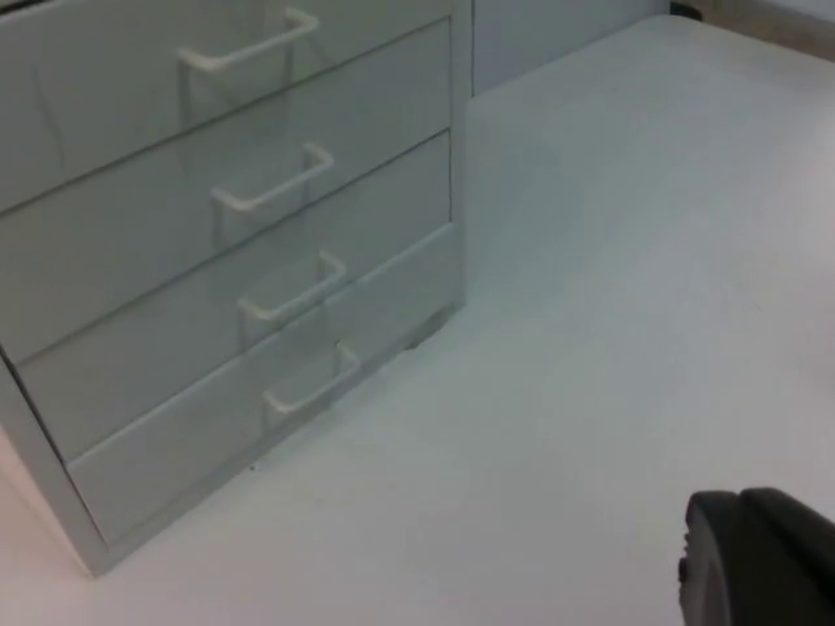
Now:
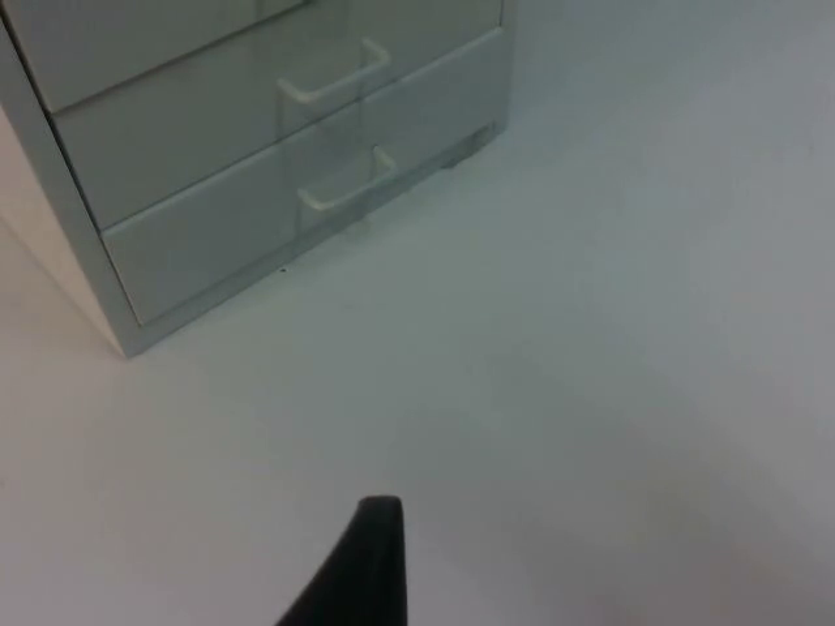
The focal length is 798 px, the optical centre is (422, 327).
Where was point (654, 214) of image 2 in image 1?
[613, 386]
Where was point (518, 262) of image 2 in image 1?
[484, 445]
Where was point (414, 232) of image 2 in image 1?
[381, 418]
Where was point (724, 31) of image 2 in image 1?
[666, 196]
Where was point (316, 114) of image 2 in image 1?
[278, 323]
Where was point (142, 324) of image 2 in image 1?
[109, 543]
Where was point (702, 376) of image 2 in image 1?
[674, 559]
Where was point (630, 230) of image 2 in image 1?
[592, 403]
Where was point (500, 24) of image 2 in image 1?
[450, 218]
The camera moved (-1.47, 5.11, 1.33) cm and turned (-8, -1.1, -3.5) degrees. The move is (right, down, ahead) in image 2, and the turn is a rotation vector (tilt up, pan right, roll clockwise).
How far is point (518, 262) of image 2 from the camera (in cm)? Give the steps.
In image 1: (484, 445)
Lens distortion: small
Without the rotation = (484, 445) rotated by (8, 1.1, 3.5) degrees = (495, 337)
Parallax in y = 337 - 262 = 75 px
Pixels from centre = 337 - 327 = 10 px
Depth = (focal length × move down - pixels from centre × move ahead) / parallax = (798 × 5.11 - 10 × 1.33) / 75 = (4077.78 - 13.3) / 75 = 4064.48 / 75 = 54.2 cm
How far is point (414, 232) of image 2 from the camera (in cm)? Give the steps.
In image 1: (381, 418)
Lens distortion: small
Without the rotation = (381, 418) rotated by (8, 1.1, 3.5) degrees = (395, 304)
Parallax in y = 304 - 232 = 72 px
Pixels from centre = 304 - 327 = -23 px
Depth = (focal length × move down - pixels from centre × move ahead) / parallax = (798 × 5.11 - (-23) × 1.33) / 72 = (4077.78 - (-30.59)) / 72 = 4108.37 / 72 = 57.1 cm
